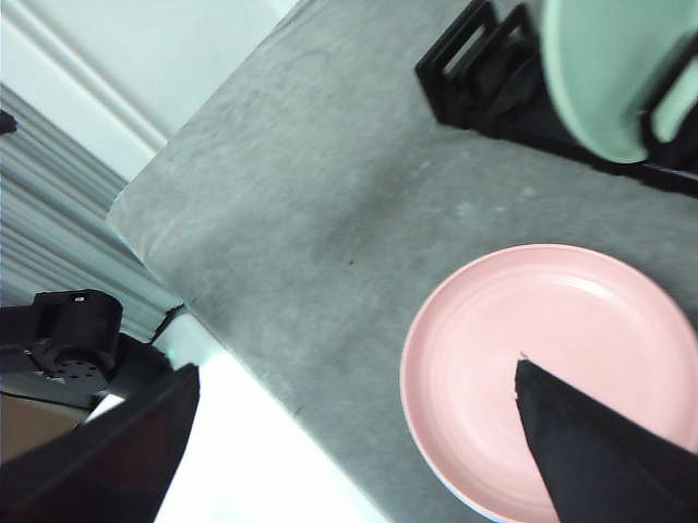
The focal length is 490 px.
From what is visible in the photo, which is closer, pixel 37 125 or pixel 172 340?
pixel 172 340

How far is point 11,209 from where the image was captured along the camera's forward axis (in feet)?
4.291

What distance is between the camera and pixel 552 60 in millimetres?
330

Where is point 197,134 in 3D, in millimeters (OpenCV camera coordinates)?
(-259, -204, 800)

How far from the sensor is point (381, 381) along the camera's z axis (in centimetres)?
43.2

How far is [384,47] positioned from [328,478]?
21.96 inches

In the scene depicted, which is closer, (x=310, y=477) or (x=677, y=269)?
(x=677, y=269)

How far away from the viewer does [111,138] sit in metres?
1.417

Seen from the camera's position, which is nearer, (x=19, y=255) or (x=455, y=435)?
(x=455, y=435)

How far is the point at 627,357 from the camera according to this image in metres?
0.347

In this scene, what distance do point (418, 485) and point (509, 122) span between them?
1.134 ft

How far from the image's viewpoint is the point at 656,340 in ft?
1.112

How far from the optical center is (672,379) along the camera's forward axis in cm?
32.2

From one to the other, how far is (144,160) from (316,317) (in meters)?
1.232

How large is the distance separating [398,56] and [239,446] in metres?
0.520

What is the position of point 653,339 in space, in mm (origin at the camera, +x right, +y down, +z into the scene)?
(204, 55, 340)

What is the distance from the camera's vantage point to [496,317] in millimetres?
406

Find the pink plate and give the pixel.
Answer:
[545,361]
